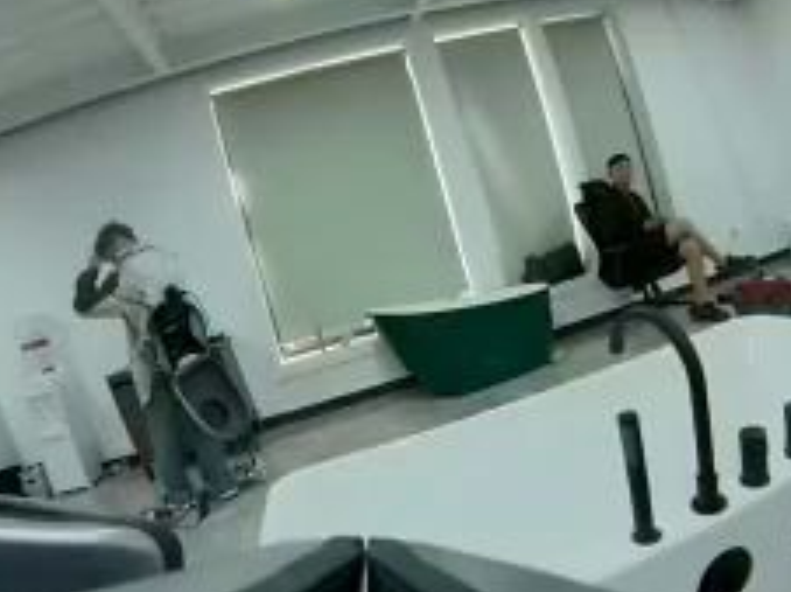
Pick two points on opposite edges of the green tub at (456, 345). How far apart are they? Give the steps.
Actual size ≈ 107.3 cm
Edge pixels: (396, 355), (551, 329)
Size in pixels = √((551 - 396)² + (355 - 329)²) = 157 px
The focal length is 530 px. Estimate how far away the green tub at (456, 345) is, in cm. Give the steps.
Distance = focal length · actual size / size in pixels = 530 · 107.3 / 157 = 362.2 cm
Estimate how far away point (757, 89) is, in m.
4.25
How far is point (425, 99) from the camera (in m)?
4.04
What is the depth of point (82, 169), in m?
3.72
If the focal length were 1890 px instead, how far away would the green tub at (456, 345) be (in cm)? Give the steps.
Distance = focal length · actual size / size in pixels = 1890 · 107.3 / 157 = 1291.7 cm
